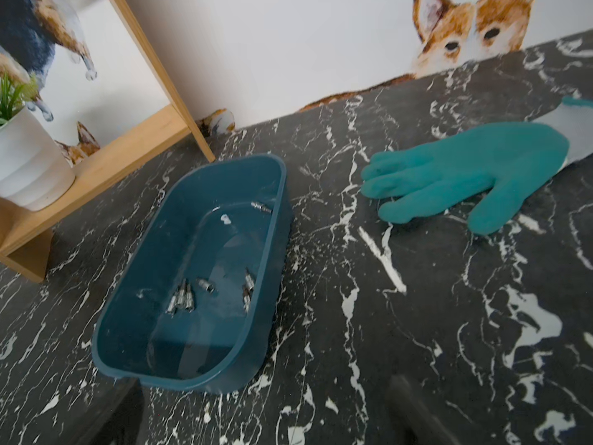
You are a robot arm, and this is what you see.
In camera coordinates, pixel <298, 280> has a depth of 11.4 inches.
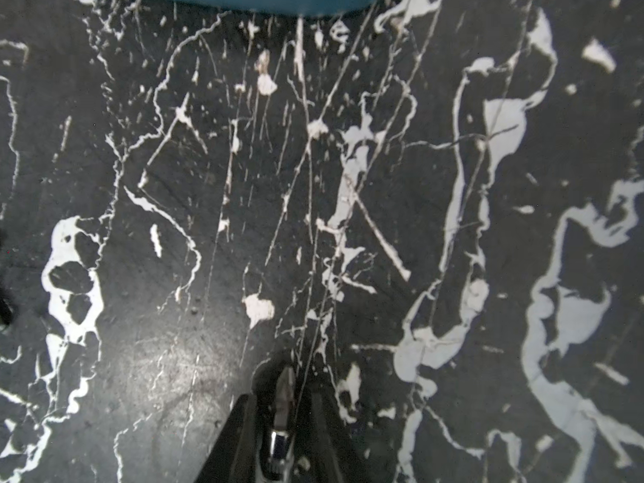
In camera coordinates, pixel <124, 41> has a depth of 3.9 inches.
